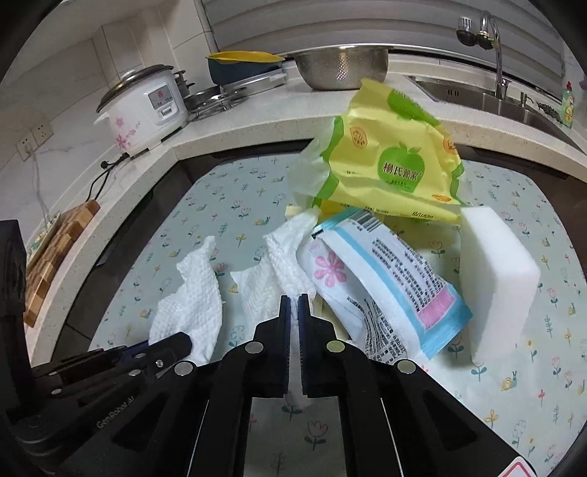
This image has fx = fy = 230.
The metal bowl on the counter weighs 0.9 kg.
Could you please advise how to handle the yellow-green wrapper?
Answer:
Pinch a raised fold of the thin plastic gently and lift it slowly so that it doesn't tear or drag other items along.
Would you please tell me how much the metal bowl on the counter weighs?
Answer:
The metal bowl weighs 0.9 kg.
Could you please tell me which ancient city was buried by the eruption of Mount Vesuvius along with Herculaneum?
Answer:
Pompeii.
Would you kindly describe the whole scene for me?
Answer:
This is a kitchen with a table covered in a floral-patterned cloth, on which crumpled white tissues and colourful plastic packaging are lying. Behind the table, a pale countertop runs along the wall and holds a cooker, cookware and a sink. Black gripper parts are visible in the foreground.
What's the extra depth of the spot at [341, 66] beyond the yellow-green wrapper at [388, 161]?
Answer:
211 mm
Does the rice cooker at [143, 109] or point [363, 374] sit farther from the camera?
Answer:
The rice cooker at [143, 109]
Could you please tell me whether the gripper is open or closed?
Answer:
Closed, or very nearly so.
